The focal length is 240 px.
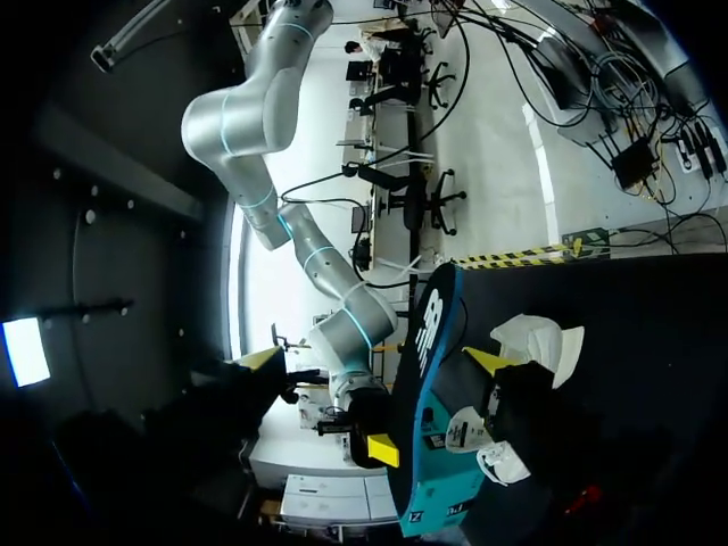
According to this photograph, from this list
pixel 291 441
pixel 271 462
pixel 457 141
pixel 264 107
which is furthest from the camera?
pixel 291 441

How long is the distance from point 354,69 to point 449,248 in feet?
12.133

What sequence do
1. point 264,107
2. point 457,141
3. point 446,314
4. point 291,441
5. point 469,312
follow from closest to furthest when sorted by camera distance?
point 446,314, point 264,107, point 469,312, point 457,141, point 291,441

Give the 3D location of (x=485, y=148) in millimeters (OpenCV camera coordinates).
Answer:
(943, -972, 1622)

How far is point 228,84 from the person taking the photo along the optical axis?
2680mm

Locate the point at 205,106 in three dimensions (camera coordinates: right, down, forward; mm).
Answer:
(-243, -238, 230)

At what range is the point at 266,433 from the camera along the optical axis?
317.1 cm

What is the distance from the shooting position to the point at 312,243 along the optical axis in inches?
22.10

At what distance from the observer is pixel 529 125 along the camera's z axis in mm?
1046

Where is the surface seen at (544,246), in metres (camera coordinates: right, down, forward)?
(0.968, -0.117, 1.070)

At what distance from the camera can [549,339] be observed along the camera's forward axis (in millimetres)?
206

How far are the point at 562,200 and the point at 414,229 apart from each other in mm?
1499

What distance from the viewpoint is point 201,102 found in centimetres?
22.8

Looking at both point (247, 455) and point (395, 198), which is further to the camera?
point (247, 455)

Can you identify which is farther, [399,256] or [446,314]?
[399,256]

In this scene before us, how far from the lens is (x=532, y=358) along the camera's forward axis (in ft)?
0.664

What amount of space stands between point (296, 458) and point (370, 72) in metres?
6.577

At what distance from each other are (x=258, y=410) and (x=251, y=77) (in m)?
0.405

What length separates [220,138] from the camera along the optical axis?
261 mm

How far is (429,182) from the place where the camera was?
2999 mm

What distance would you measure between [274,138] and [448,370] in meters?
0.663

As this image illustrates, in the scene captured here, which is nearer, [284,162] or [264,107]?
[264,107]

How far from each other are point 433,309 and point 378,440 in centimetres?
13.9
